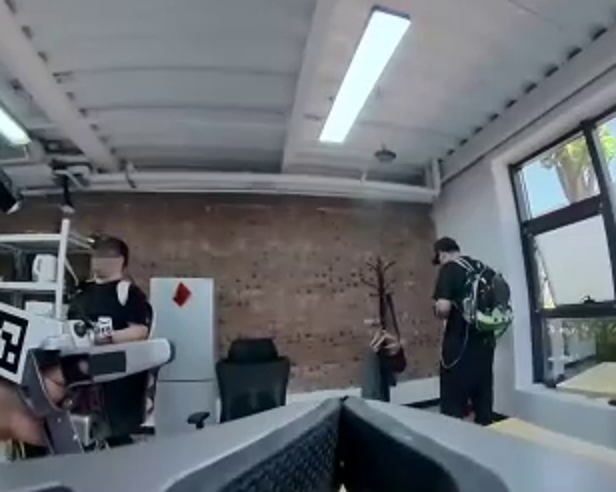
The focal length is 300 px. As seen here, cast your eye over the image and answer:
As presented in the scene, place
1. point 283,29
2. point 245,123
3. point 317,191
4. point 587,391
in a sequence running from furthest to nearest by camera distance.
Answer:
point 317,191 → point 245,123 → point 283,29 → point 587,391

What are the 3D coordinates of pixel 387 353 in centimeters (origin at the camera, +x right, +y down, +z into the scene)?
(77.6, 107.6, 284.0)

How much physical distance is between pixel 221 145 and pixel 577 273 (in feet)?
11.354

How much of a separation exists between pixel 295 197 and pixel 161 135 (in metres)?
1.490

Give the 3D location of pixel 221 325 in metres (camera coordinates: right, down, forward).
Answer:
(-0.864, 0.771, 2.903)

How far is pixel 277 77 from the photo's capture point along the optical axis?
2024mm

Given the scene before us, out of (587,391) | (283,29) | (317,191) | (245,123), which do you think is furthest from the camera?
(317,191)

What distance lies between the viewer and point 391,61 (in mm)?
1836

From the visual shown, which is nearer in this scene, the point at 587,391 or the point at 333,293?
the point at 587,391

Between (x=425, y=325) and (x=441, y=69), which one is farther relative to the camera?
(x=425, y=325)

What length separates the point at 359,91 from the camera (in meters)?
1.682

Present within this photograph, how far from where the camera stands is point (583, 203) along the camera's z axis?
1.813 m

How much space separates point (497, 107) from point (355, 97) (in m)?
1.440

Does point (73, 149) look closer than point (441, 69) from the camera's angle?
No

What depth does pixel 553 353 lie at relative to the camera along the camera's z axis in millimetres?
2149

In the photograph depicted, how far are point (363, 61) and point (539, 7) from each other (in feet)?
3.759

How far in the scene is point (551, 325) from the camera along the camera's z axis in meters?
2.185

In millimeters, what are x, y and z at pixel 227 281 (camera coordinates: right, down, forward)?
(-814, 348, 3003)

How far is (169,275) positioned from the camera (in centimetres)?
291.7

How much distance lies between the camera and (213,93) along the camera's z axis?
2.175 m

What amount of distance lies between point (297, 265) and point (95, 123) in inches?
92.69

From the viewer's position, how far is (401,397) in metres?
2.973

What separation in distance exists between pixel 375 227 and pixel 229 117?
6.358 ft
